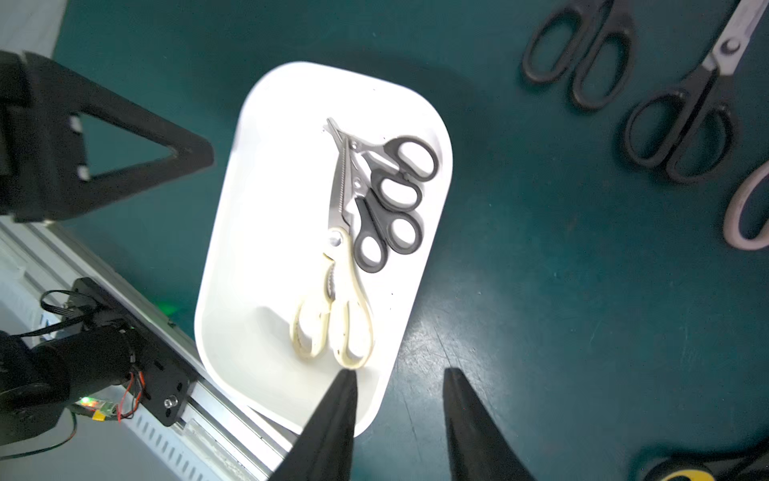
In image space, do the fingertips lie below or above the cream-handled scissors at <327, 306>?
Below.
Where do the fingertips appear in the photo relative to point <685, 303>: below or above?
Below.
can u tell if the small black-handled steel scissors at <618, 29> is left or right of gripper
Right.
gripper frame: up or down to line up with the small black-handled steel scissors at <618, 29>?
Up.
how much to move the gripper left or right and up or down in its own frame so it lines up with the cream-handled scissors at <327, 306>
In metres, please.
0.061 m to the left and 0.079 m down.
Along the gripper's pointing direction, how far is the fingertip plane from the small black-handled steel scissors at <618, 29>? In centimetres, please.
Approximately 18.2 cm.
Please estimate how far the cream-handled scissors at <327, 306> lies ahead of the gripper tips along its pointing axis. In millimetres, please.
Approximately 138 mm.
